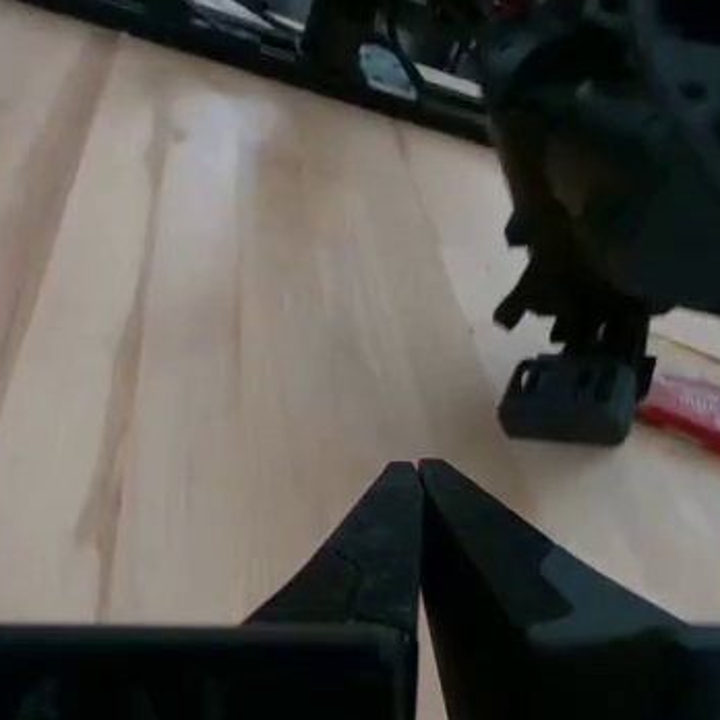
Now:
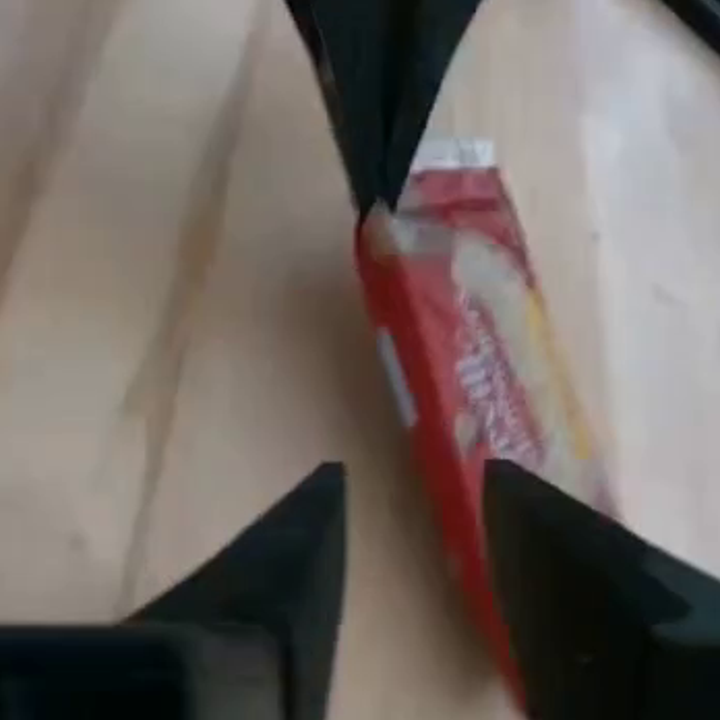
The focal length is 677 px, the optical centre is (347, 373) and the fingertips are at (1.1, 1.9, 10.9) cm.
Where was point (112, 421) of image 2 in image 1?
[68, 547]
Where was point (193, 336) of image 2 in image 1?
[126, 472]
